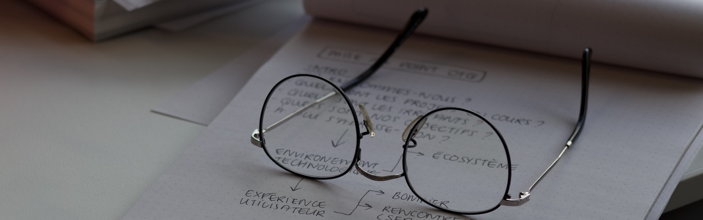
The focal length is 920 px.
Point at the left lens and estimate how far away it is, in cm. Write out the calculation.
Position in the image: (458, 162)
Opposite edges: (419, 120), (498, 206)
Apparent size = sqrt((498 - 419)^2 + (206 - 120)^2) = 117 px
Real size ≈ 5.2 cm
Depth = focal length * real size / apparent size = 920 * 5.2 / 117 = 40.9 cm
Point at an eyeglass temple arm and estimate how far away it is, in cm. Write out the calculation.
Position in the image: (360, 77)
Opposite edges: (255, 145), (427, 16)
Apparent size = sqrt((427 - 255)^2 + (145 - 16)^2) = 215 px
Real size ≈ 11.5 cm
Depth = focal length * real size / apparent size = 920 * 11.5 / 215 = 49.2 cm
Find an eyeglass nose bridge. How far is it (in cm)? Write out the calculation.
Position in the image: (371, 174)
Opposite edges: (356, 162), (402, 176)
Apparent size = sqrt((402 - 356)^2 + (176 - 162)^2) = 48 px
Real size ≈ 2.1 cm
Depth = focal length * real size / apparent size = 920 * 2.1 / 48 = 40.2 cm
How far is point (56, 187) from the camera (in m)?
0.384
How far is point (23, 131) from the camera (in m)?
0.416
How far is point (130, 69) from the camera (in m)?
0.479
